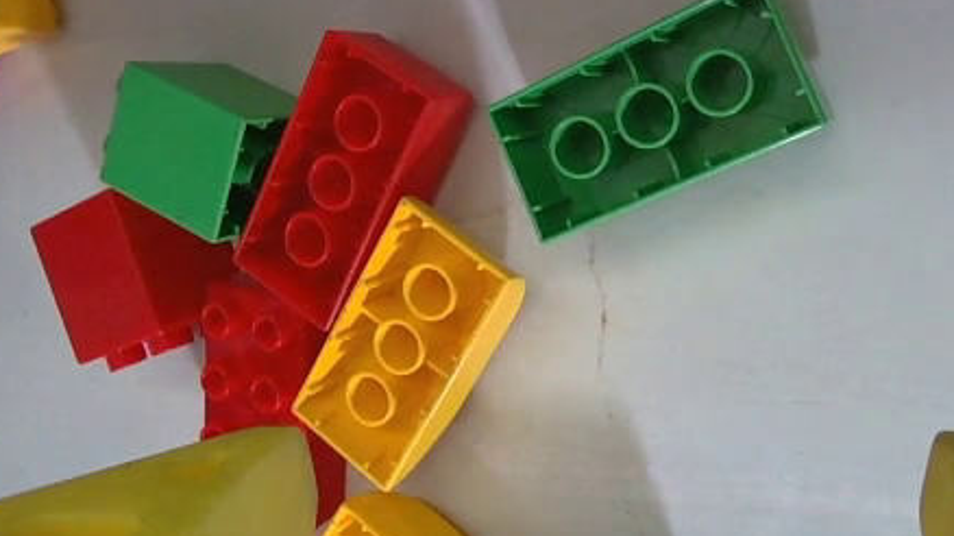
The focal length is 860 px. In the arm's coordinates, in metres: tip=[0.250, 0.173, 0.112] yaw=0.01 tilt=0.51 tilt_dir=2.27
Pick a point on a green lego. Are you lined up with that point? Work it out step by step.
Green lego: at (199, 127)
Where the gripper would land: (768, 285)
Offset right in the picture ~ -0.127 m
Offset up in the picture ~ 0.033 m
Picture right, in the arm's axes = (cos(yaw), sin(yaw)) = (cos(0.01), sin(0.01)) = (1.000, 0.010)
Picture up, in the arm's axes = (-sin(yaw), cos(yaw)) = (-0.010, 1.000)
Move = offset right * picture right + offset up * picture up = -0.127 * (1.000, 0.010) + 0.033 * (-0.010, 1.000) = (-0.127, 0.032) m
Goal = tip + move = (0.250, 0.173) + (-0.127, 0.032) = (0.123, 0.205) m
Distance to move = sqrt((-0.127)**2 + 0.032**2) = 0.131 m
Lined up (within 0.02 m)? 0.131 >= 0.02, so no
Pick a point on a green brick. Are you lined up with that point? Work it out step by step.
Green brick: at (706, 90)
Where the gripper would land: (768, 285)
Offset right in the picture ~ -0.010 m
Offset up in the picture ~ 0.042 m
Picture right, in the arm's axes = (cos(yaw), sin(yaw)) = (cos(0.01), sin(0.01)) = (1.000, 0.010)
Picture up, in the arm's axes = (-sin(yaw), cos(yaw)) = (-0.010, 1.000)
Move = offset right * picture right + offset up * picture up = -0.010 * (1.000, 0.010) + 0.042 * (-0.010, 1.000) = (-0.010, 0.042) m
Goal = tip + move = (0.250, 0.173) + (-0.010, 0.042) = (0.240, 0.215) m
Distance to move = sqrt((-0.010)**2 + 0.042**2) = 0.043 m
Lined up (within 0.02 m)? 0.043 >= 0.02, so no
